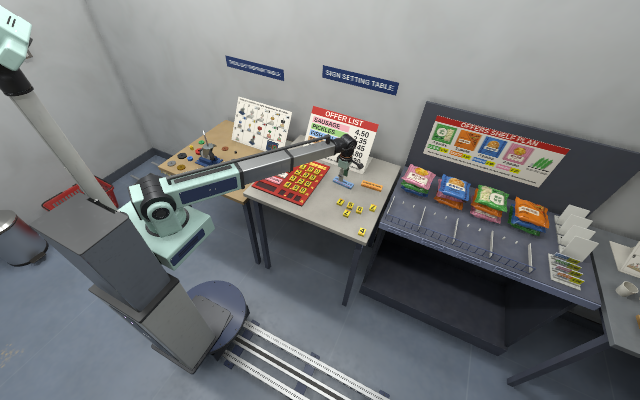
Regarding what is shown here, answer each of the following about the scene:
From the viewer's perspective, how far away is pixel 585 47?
42.29 inches

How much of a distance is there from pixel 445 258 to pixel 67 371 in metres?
2.516

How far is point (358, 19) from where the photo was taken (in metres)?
1.355

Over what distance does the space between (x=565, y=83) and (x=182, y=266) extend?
8.179 ft

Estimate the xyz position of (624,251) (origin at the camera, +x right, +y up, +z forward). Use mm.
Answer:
(1487, -251, 1371)

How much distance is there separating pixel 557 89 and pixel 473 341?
1512 mm

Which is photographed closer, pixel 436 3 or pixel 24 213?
pixel 436 3

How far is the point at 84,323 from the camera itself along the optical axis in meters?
1.827

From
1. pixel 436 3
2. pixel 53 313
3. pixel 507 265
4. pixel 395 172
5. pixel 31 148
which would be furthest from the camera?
pixel 31 148

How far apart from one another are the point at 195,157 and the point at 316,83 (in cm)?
92.2

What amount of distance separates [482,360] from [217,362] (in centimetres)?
165.3

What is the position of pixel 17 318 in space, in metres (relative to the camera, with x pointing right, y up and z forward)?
(-1.971, -0.772, 1.830)

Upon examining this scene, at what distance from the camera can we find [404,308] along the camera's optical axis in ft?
6.303

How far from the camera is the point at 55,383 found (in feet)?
5.239

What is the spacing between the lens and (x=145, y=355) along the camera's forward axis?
5.625ft

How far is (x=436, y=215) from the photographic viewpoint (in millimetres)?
1459

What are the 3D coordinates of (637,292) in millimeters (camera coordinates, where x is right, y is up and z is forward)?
(1319, -384, 1167)

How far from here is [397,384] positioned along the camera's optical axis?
5.470 ft

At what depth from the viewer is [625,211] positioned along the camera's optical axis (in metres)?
1.379

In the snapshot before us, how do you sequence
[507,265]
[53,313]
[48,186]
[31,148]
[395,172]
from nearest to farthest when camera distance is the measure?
[507,265]
[395,172]
[53,313]
[31,148]
[48,186]

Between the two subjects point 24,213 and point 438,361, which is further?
point 24,213

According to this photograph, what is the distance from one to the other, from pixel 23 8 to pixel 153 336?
89.40 inches
